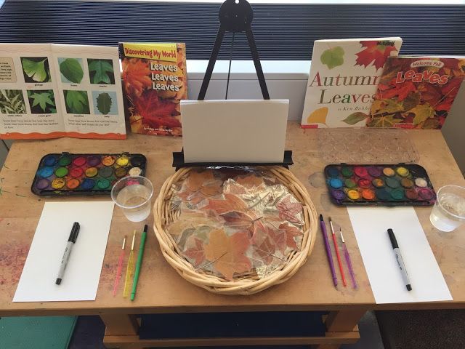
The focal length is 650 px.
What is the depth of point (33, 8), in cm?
155.2
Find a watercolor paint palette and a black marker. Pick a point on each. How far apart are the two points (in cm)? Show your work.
Watercolor paint palette: pixel (84, 173), depth ≈ 139.5 cm
Black marker: pixel (399, 259), depth ≈ 126.7 cm
Offset in the image plane ≈ 66.6 cm
Depth offset = 139.5 - 126.7 = 12.8 cm
Distance = √(offset in the image plane² + depth offset²) = √(66.6² + 12.8²) = 67.8 cm
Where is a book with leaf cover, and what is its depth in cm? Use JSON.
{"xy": [345, 80], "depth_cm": 144.1}
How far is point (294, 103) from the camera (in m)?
1.518
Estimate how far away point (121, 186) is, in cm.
133.6
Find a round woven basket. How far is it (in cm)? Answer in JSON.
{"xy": [248, 280], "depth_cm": 119.8}
